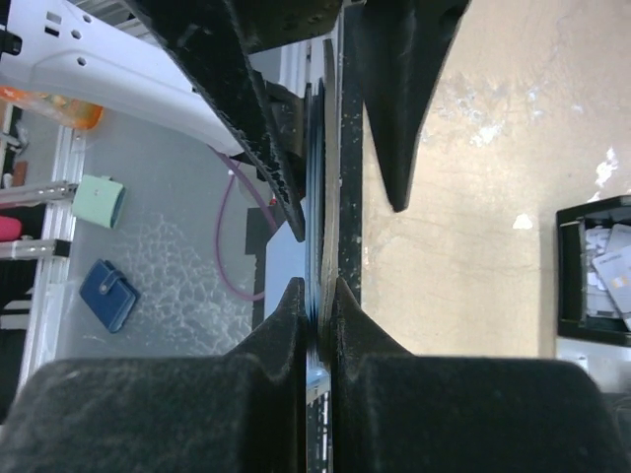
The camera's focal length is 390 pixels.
**Question:** So how far away from us is the black-and-white three-compartment bin at <571, 222> in this picture?
**Answer:** 35.5 cm

**Question:** The point at <574, 170> or the point at <369, 212>: which one is farther away from the camera?
**Answer:** The point at <369, 212>

**Question:** does the point at <133, 137> exceed 90 cm in distance from the camera
Yes or no?
**Answer:** No

